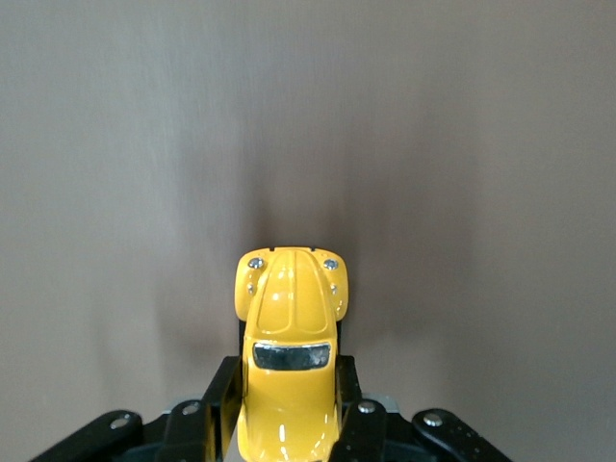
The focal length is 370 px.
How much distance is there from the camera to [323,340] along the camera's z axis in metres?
0.142

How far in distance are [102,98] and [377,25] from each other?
11.4 cm

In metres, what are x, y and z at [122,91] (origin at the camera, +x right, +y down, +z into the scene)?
(-0.074, -0.056, 0.145)

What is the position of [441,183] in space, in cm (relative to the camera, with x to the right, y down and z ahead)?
(5.7, -2.3, 16.4)

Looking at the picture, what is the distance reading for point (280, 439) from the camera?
0.457ft

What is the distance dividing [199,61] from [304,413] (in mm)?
142

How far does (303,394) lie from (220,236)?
2.81 inches

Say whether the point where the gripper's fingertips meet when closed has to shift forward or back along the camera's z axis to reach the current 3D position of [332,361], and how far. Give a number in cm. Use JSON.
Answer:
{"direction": "back", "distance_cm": 2.0}

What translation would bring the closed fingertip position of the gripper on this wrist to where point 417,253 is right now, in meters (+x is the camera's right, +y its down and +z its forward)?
(0.058, -0.054, 0.003)

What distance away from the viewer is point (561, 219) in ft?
0.567

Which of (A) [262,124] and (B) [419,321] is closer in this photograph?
(A) [262,124]

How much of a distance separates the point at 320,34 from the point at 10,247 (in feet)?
0.500

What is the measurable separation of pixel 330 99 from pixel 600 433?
0.712 ft

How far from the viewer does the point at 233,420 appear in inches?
5.59

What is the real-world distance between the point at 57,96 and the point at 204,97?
0.184 ft

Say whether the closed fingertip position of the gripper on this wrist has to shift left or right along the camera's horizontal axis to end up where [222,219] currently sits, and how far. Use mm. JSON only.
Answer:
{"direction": "left", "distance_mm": 27}

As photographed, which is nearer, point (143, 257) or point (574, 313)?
point (143, 257)

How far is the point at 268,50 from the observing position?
148 mm

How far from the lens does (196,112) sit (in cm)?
14.9

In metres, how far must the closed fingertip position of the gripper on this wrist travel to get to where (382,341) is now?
0.046

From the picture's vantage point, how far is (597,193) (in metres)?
0.173

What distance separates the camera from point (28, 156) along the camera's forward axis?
0.145 metres

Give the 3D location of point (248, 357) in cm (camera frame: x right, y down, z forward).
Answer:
(-2.4, 4.6, 14.1)

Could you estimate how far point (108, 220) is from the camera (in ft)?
0.498

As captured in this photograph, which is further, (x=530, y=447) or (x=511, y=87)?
(x=530, y=447)
